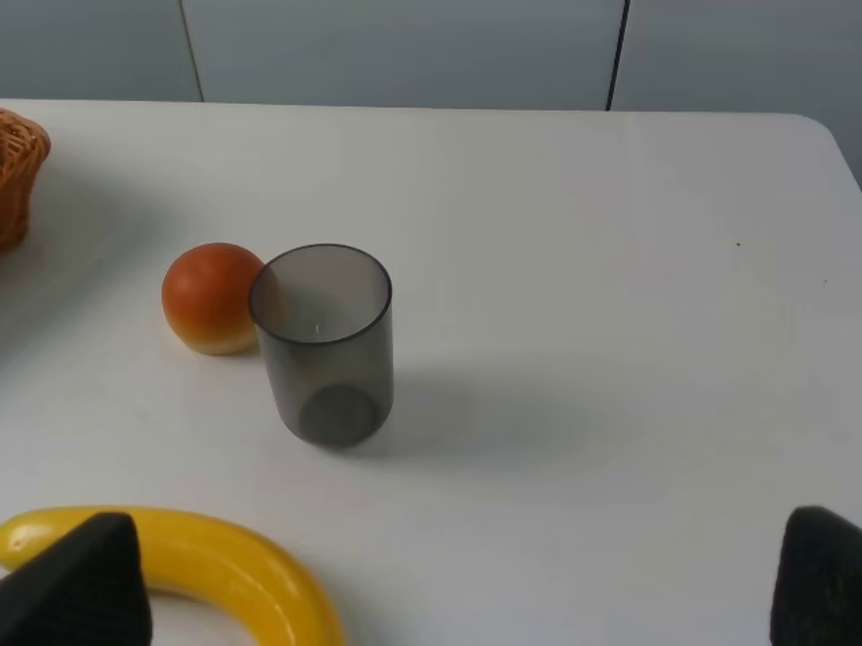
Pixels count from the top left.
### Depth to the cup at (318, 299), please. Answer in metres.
About 0.430 metres.

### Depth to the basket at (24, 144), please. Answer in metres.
About 0.526 metres.

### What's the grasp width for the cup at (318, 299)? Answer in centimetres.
Just about 6.4 centimetres.

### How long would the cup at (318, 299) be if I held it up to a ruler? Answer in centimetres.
Roughly 10.8 centimetres at its longest.

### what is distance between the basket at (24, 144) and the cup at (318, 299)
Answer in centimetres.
Approximately 24.4 centimetres.

